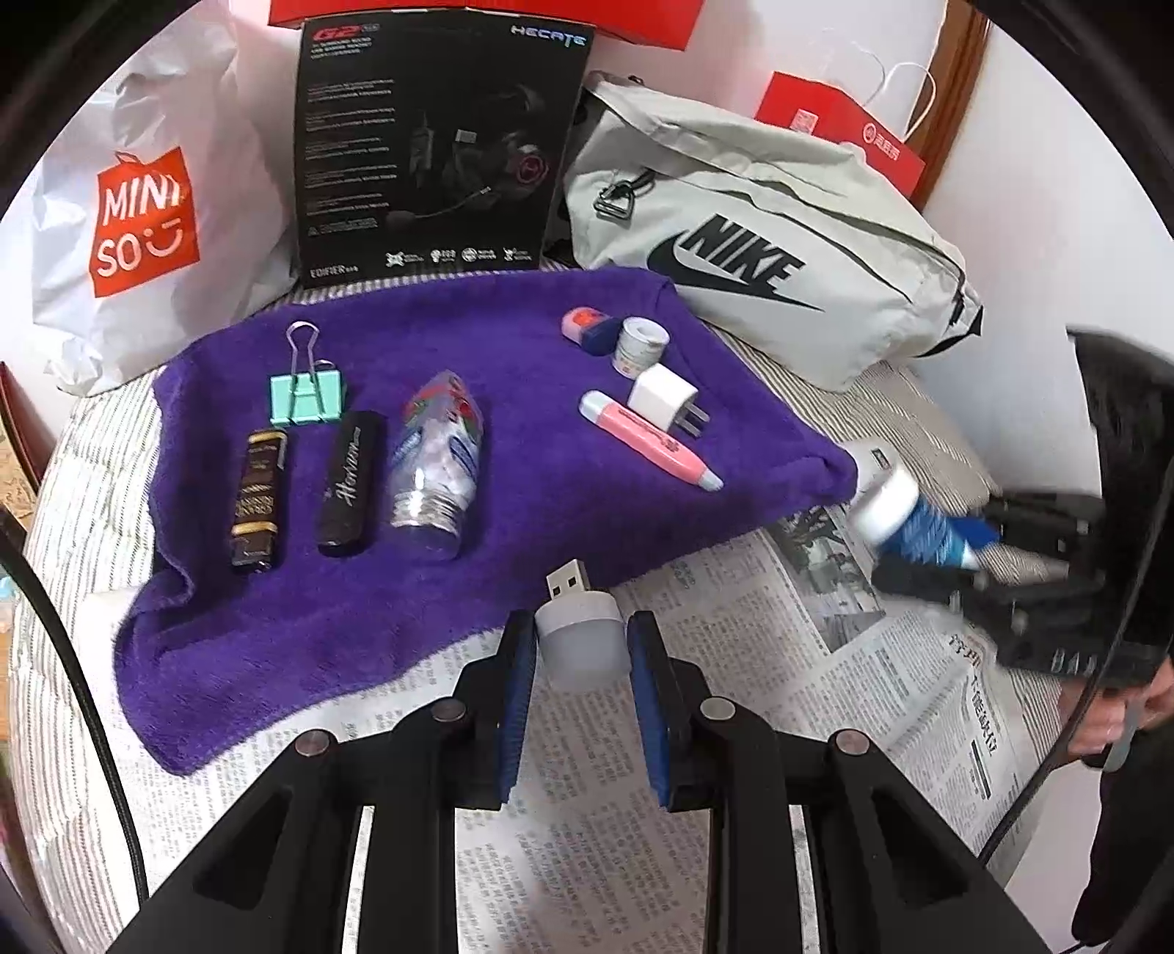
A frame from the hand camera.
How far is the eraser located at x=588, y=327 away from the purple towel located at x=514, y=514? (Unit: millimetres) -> approx 146 millimetres
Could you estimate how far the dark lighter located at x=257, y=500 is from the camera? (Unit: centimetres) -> I'd estimate 16.7 centimetres.
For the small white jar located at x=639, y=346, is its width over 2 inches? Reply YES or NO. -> NO
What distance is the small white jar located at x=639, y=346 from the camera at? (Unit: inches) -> 10.4 inches, roughly.
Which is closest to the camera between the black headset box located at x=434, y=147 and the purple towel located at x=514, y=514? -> The closer one is the purple towel.
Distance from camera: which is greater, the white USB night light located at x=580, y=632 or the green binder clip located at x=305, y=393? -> The green binder clip is more distant.
